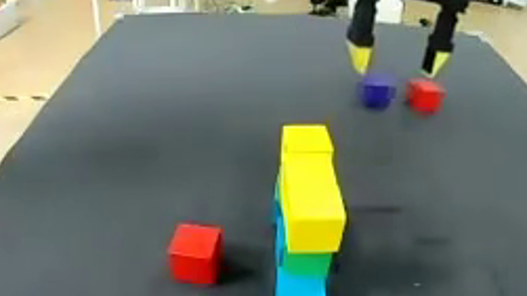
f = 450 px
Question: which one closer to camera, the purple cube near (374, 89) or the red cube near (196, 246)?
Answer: the red cube

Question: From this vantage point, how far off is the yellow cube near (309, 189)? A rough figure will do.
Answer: Depth: 26 cm.

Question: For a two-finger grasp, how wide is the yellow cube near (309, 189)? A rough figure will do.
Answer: Approximately 3 cm.

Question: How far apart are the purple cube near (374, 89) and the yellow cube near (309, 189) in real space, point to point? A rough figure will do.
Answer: Roughly 29 cm in a straight line.

